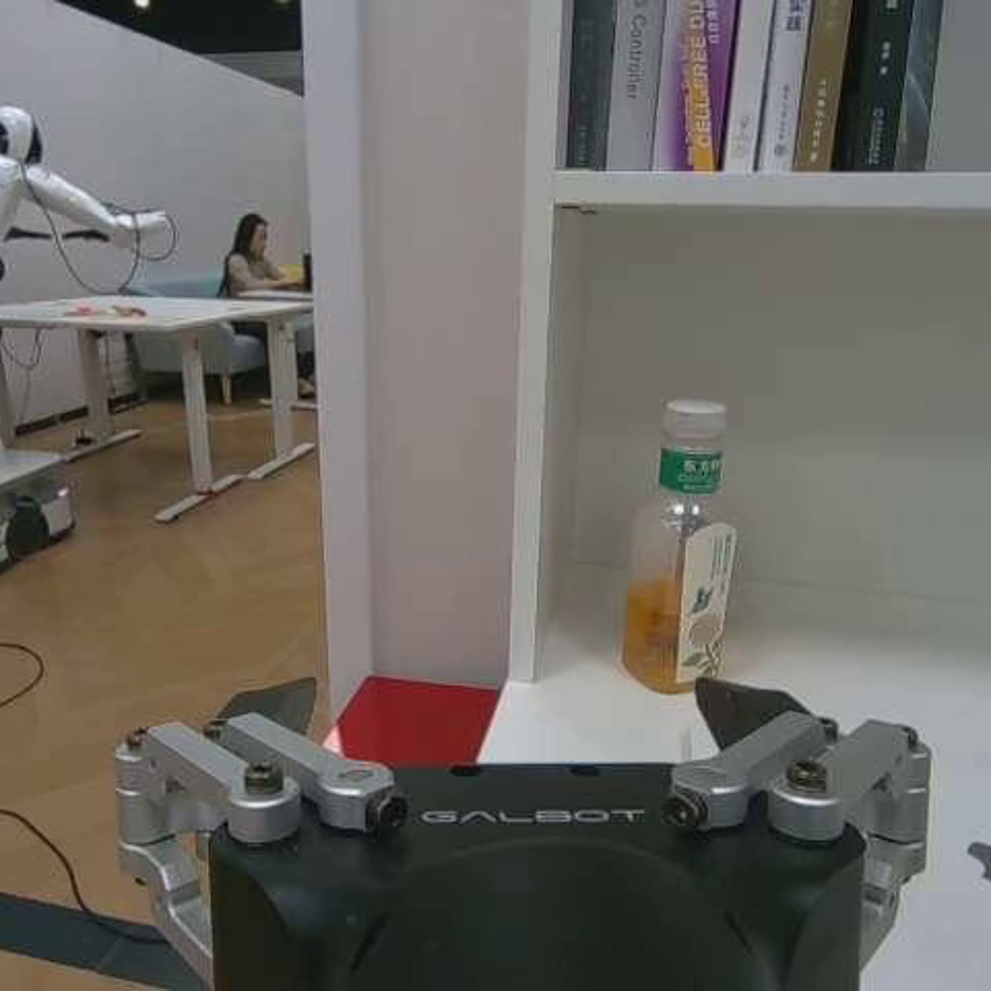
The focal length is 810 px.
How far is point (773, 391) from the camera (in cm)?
70.9
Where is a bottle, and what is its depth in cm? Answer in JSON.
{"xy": [680, 577], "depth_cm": 54.2}
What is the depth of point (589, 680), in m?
0.592
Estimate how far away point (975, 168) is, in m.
0.622
